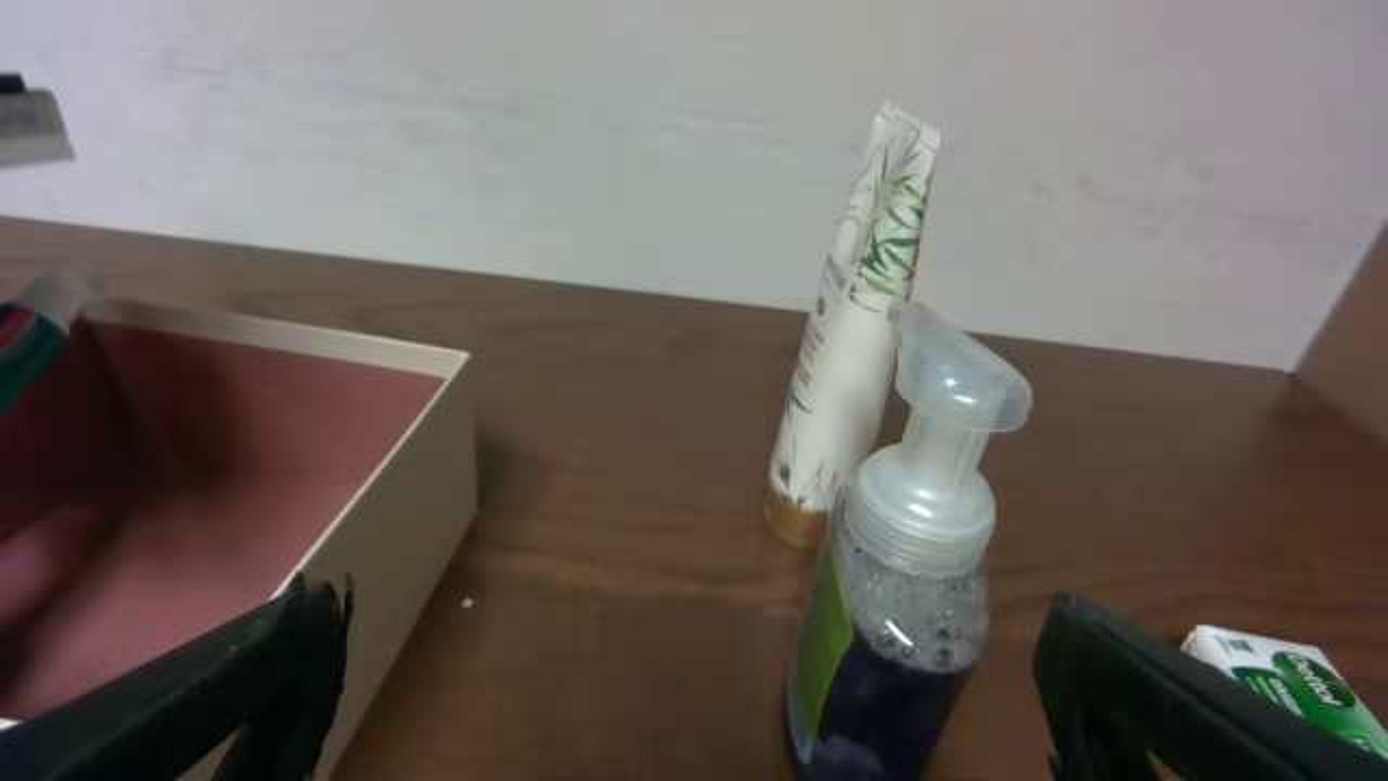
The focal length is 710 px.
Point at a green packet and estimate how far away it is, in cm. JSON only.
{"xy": [1284, 669], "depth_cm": 28.4}
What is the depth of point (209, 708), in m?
0.071
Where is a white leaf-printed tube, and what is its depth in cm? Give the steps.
Pixel: (840, 380)
Opposite edges: (797, 545), (911, 118)
Apparent size = √((911 − 797)² + (545 − 118)²) = 442 px
Actual size ≈ 20.4 cm
Depth = focal length × actual size / apparent size = 710 × 20.4 / 442 = 32.8 cm
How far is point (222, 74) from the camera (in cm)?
53.0
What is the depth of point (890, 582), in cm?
19.3
